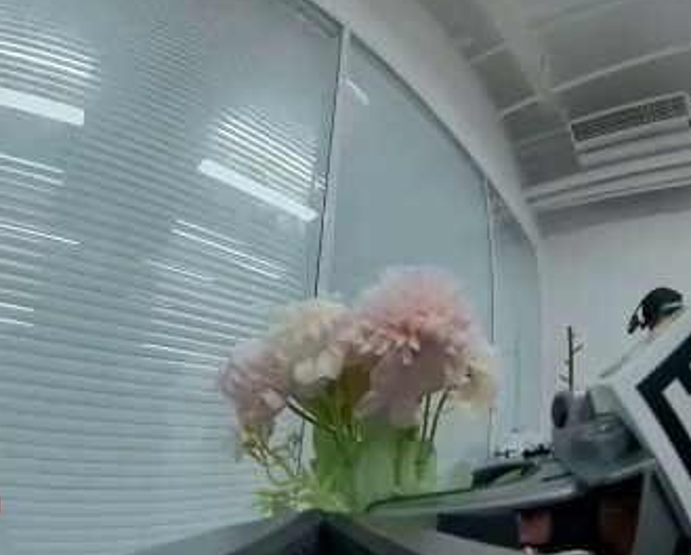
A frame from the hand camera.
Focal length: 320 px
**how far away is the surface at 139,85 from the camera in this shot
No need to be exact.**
57 centimetres

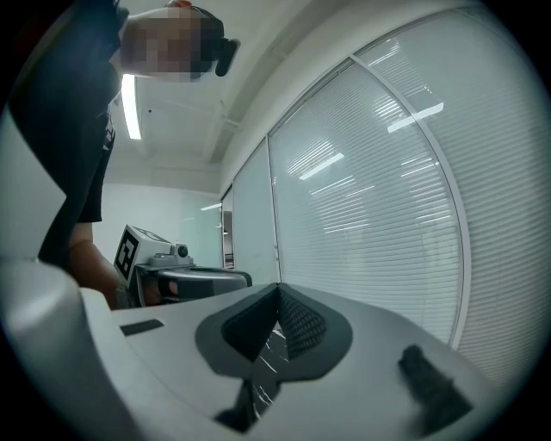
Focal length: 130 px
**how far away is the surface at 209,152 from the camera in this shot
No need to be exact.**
265 centimetres

